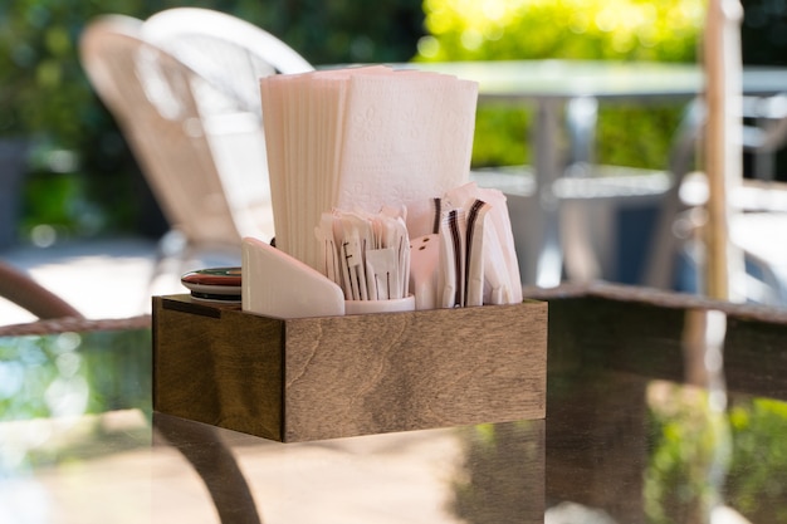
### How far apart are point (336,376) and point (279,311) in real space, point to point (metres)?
Roughly 0.06 metres

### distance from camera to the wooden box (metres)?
Roughly 1.33 metres

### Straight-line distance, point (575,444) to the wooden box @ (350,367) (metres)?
Roughly 0.16 metres

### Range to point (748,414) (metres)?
Roughly 1.48 metres

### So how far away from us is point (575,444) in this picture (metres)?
Roughly 1.38 metres

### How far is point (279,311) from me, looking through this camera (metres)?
Roughly 1.34 metres

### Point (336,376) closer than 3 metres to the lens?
Yep

